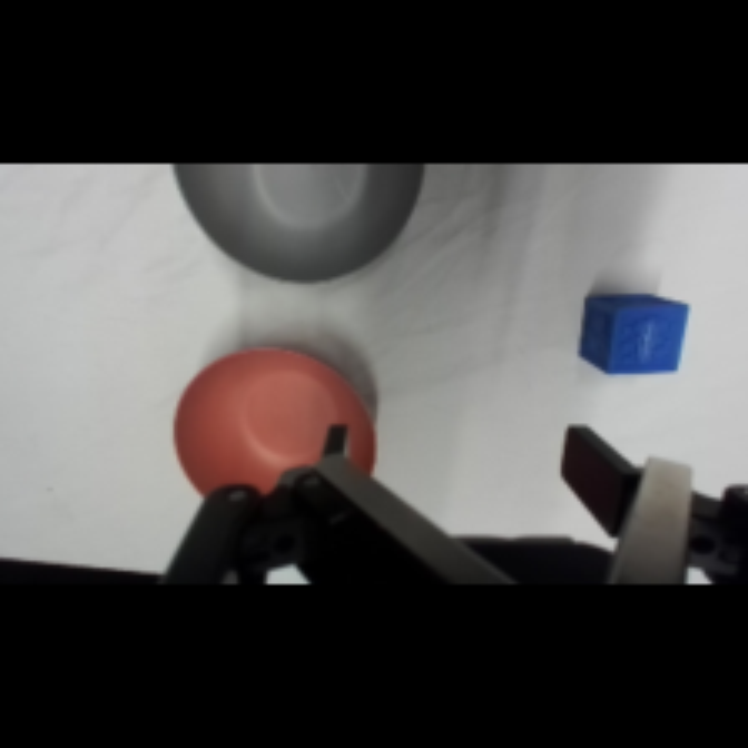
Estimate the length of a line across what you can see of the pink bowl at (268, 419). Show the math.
Actual size ≈ 16.4 cm
Opposite edges: (173, 437), (360, 401)
Size in the image = √((360 − 173)² + (437 − 401)²) = 190 px
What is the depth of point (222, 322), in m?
0.373
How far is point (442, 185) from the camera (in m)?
0.331
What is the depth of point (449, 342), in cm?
37.3
